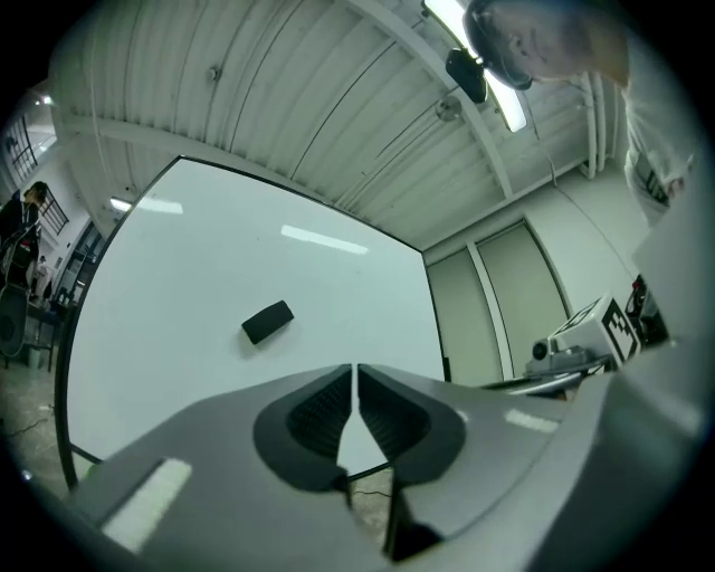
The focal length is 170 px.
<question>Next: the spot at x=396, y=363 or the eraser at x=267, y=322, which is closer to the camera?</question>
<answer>The eraser at x=267, y=322 is in front.</answer>
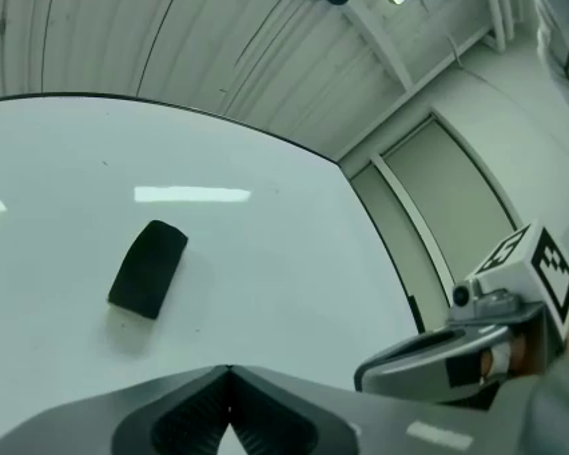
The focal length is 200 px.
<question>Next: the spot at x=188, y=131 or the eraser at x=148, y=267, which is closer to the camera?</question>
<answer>The eraser at x=148, y=267 is in front.</answer>
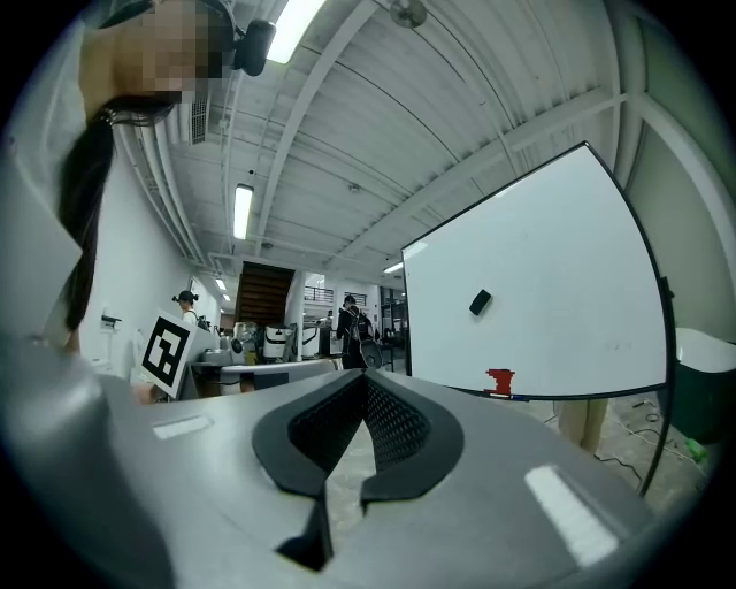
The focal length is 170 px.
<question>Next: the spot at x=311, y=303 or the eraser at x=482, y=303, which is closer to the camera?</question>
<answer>The eraser at x=482, y=303 is in front.</answer>
